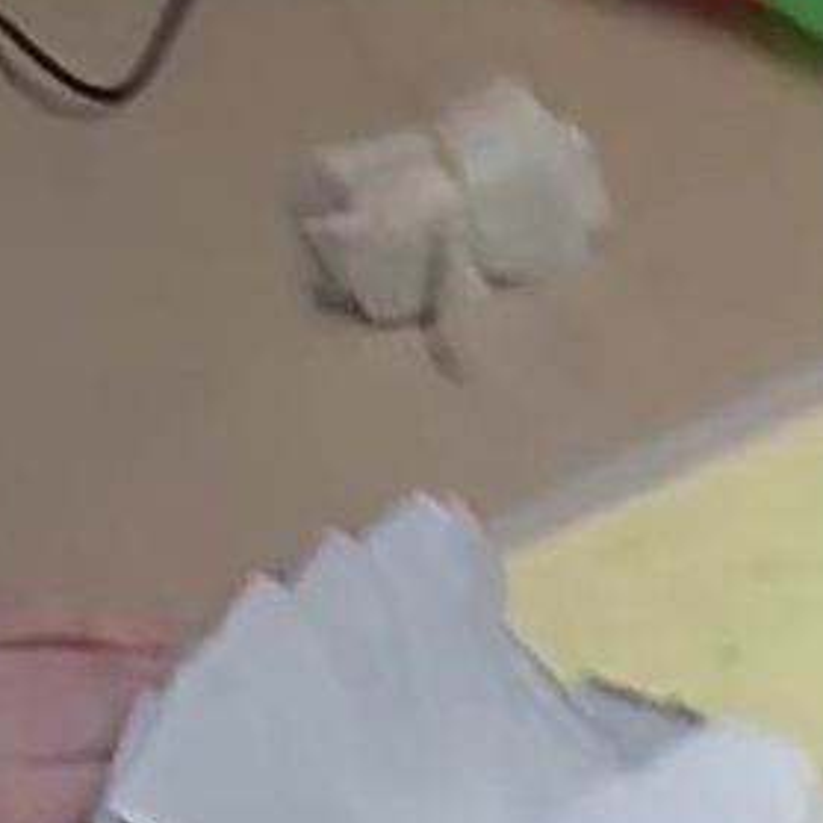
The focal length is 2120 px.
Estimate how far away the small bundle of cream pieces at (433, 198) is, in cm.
55.6
